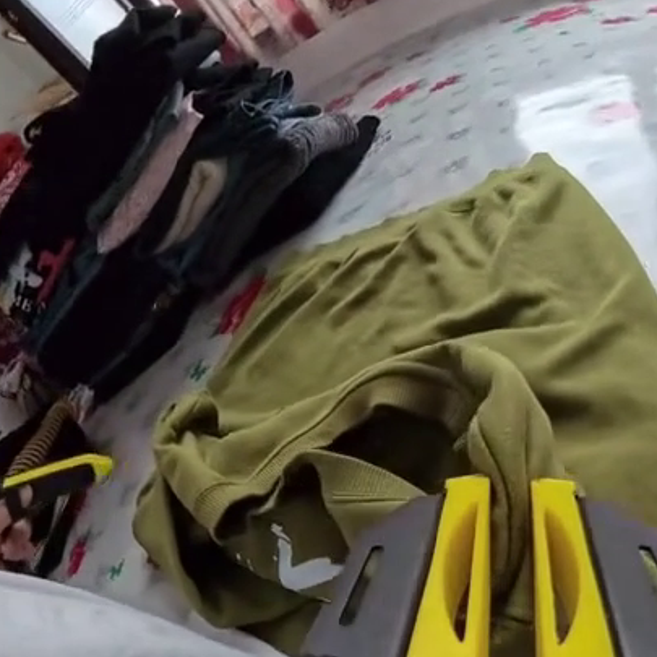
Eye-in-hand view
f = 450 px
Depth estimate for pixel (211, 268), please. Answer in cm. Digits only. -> 101.4
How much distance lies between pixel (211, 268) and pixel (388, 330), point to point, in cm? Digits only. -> 60.6
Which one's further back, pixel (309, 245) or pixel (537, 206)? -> pixel (309, 245)
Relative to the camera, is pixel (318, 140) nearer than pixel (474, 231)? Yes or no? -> no
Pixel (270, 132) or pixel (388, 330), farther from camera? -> pixel (270, 132)
